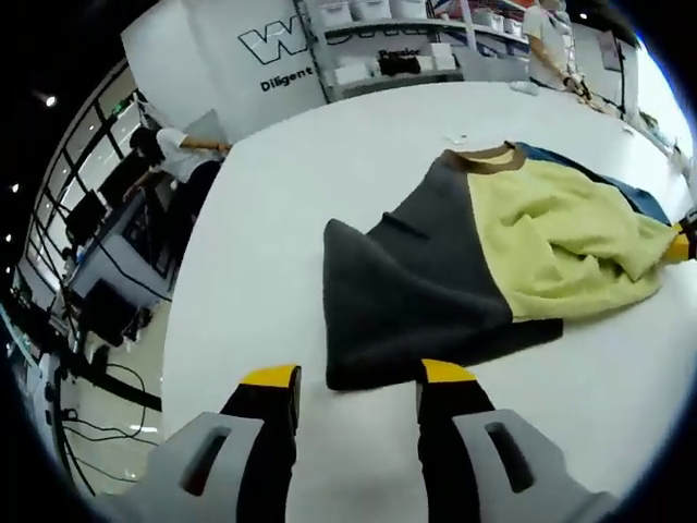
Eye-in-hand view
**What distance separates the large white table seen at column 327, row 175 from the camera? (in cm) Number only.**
30.9

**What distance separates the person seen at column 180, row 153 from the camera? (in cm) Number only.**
114.6

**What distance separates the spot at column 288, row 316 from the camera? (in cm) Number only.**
17.8

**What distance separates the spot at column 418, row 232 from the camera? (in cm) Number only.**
19.3

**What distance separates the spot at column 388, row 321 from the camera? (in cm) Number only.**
13.8

